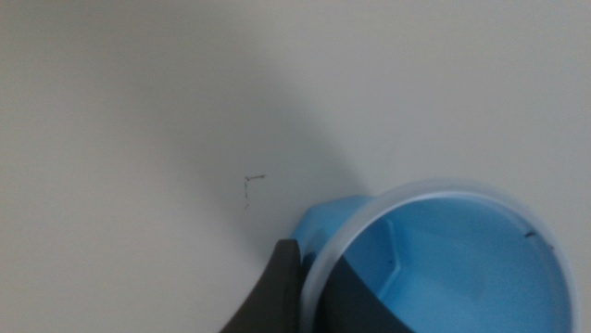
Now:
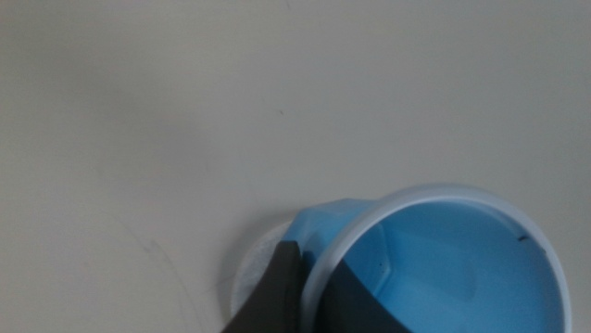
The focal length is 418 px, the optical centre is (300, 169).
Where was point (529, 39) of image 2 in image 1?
out of view
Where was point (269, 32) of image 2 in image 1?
out of view
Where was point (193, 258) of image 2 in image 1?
out of view
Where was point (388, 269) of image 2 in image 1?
moved
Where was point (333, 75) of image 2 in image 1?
out of view
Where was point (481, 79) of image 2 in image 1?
out of view
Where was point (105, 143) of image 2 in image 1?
out of view
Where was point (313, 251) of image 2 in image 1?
on the gripper
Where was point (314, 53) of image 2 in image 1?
out of view
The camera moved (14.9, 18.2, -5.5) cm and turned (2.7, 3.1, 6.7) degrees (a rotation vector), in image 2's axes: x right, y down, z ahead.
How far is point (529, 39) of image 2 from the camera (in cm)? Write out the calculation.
Match in image 1: out of view, so can't triangulate
Estimated depth ≈ 27.4 cm
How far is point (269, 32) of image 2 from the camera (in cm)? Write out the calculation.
Match in image 1: out of view, so can't triangulate
Estimated depth ≈ 24.6 cm
